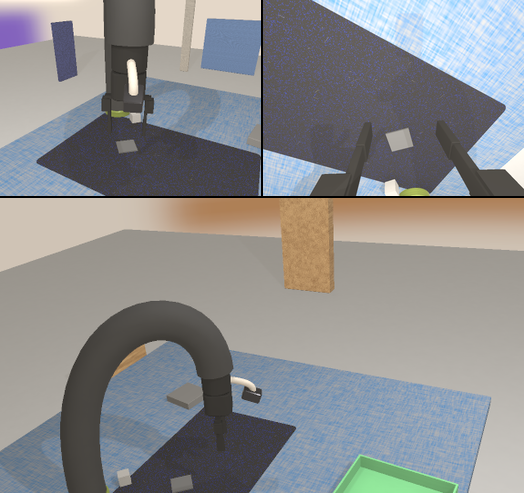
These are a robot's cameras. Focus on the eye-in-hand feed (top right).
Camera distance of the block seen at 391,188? The camera sees the block seen at 391,188 at a depth of 29 cm.
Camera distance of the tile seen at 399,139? The camera sees the tile seen at 399,139 at a depth of 26 cm.
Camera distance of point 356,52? The camera sees point 356,52 at a depth of 19 cm.
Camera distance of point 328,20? The camera sees point 328,20 at a depth of 17 cm.
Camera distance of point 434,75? The camera sees point 434,75 at a depth of 21 cm.
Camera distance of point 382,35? The camera sees point 382,35 at a depth of 19 cm.
